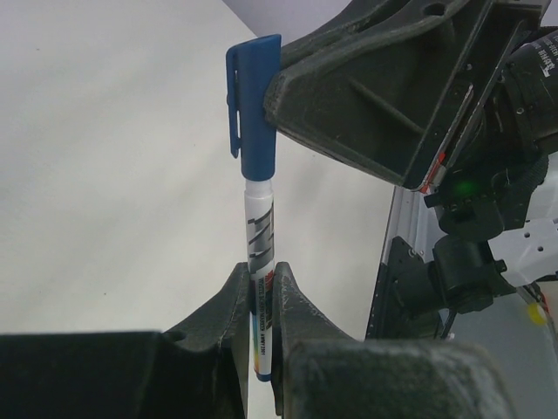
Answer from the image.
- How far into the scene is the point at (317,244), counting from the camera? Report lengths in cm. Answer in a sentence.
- From the viewpoint of this photo, the point at (317,244) is 43.1cm away.
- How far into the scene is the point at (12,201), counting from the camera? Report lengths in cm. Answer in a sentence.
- From the viewpoint of this photo, the point at (12,201) is 24.2cm away.
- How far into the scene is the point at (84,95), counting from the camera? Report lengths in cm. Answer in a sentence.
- From the viewpoint of this photo, the point at (84,95) is 31.7cm away.
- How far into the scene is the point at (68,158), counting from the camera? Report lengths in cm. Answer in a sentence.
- From the viewpoint of this photo, the point at (68,158) is 28.1cm away.
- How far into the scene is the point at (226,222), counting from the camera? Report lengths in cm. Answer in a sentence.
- From the viewpoint of this photo, the point at (226,222) is 35.6cm away.
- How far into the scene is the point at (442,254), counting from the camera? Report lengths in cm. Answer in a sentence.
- From the viewpoint of this photo, the point at (442,254) is 41.6cm away.
